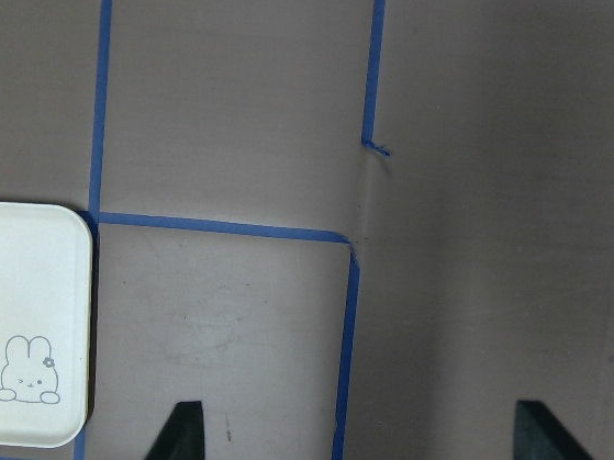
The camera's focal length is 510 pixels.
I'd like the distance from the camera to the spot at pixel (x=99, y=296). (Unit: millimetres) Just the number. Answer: 475
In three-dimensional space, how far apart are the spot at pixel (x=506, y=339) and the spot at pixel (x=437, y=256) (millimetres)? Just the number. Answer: 102
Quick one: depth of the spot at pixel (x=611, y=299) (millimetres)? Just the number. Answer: 461
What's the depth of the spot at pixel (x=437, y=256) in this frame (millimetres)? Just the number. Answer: 463
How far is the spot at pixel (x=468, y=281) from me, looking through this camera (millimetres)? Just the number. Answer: 463
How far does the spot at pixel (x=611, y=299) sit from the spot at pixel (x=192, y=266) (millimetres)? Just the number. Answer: 387
